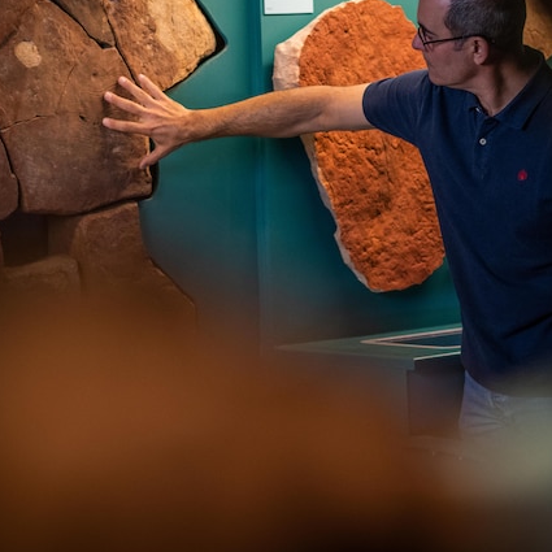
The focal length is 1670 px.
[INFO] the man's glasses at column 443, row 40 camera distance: 276 centimeters
